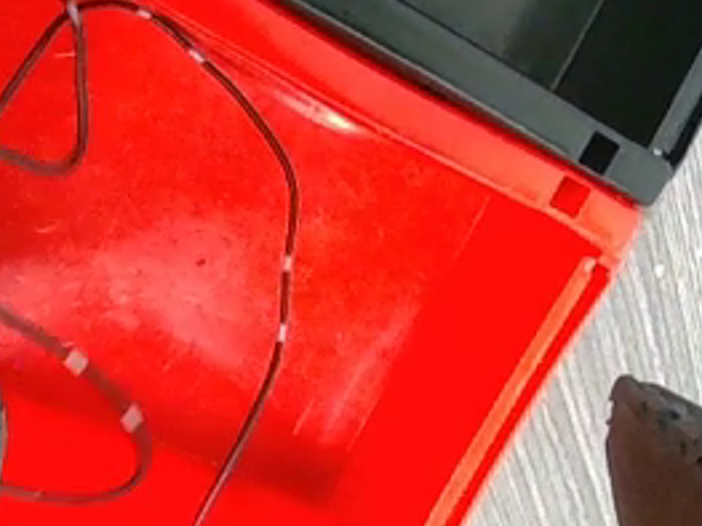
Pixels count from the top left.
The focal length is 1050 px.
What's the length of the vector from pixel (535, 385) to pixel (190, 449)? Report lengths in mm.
90 mm

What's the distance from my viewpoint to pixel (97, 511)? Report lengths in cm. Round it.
22 cm

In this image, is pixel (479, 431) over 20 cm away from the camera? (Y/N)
Y

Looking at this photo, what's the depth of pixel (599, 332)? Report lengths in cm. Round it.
31 cm

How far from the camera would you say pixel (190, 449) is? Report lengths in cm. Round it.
27 cm

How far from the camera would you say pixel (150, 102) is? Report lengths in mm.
244 mm

